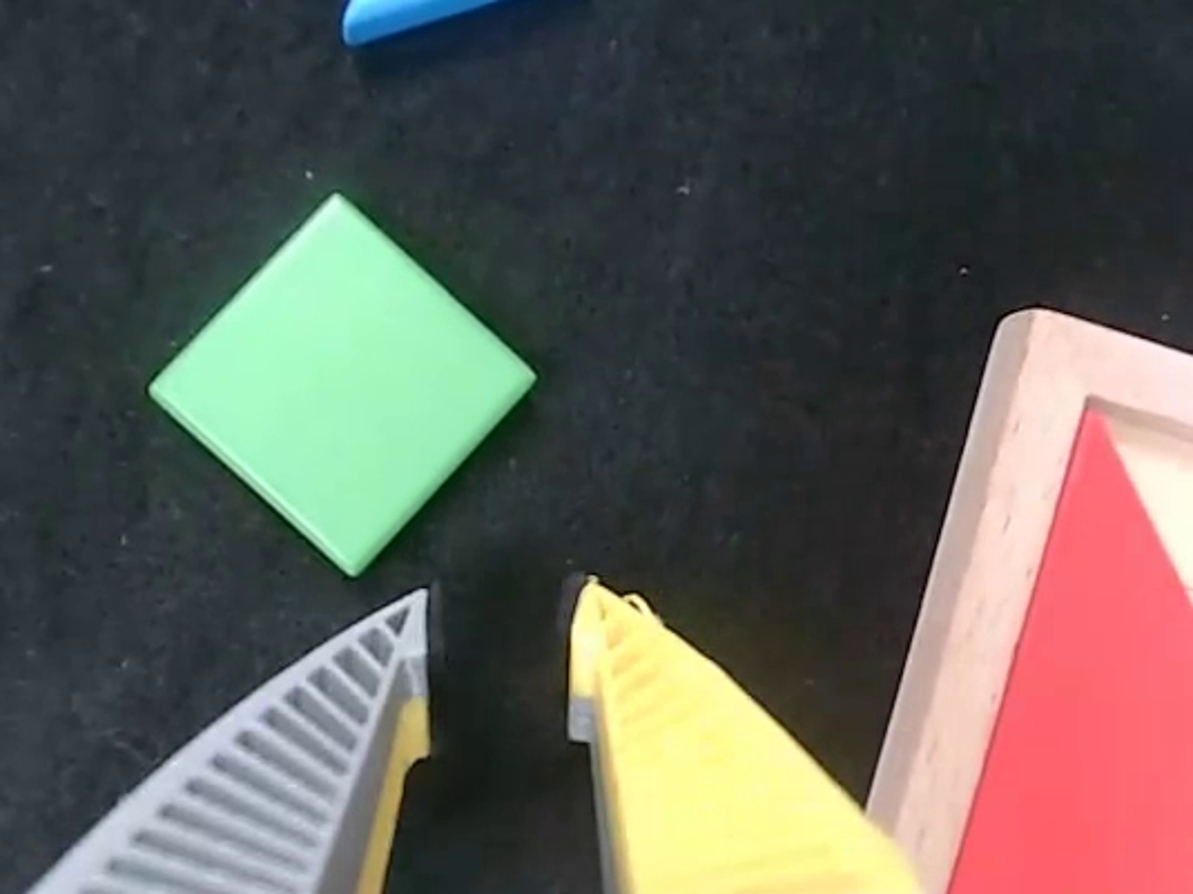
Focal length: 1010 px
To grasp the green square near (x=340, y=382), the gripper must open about 0.034 metres.
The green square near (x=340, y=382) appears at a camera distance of 0.127 metres.
